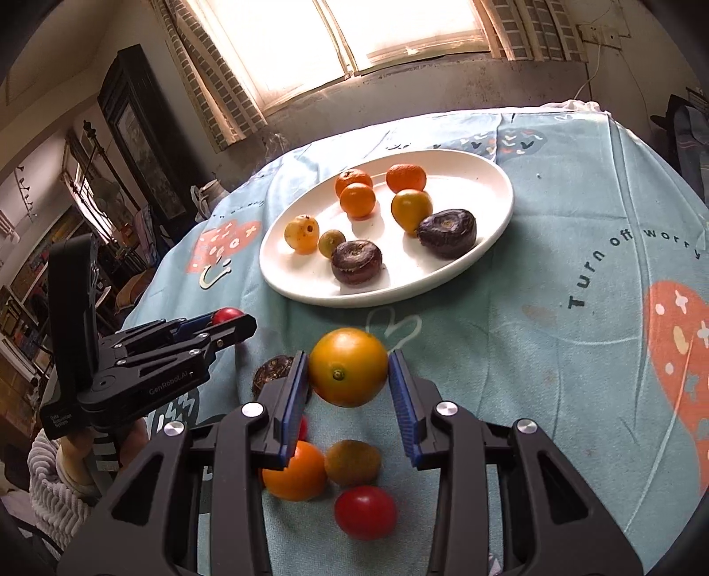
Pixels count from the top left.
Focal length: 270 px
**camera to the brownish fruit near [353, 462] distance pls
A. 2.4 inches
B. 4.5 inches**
B

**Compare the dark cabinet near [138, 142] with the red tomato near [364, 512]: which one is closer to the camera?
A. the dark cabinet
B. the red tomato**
B

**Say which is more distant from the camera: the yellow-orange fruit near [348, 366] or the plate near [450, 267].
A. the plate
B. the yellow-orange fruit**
A

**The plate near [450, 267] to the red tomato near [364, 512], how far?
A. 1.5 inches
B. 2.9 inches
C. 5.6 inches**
C

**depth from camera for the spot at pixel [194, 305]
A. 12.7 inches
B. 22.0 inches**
A

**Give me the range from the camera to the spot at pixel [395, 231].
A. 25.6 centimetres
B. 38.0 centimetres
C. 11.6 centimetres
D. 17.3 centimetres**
A

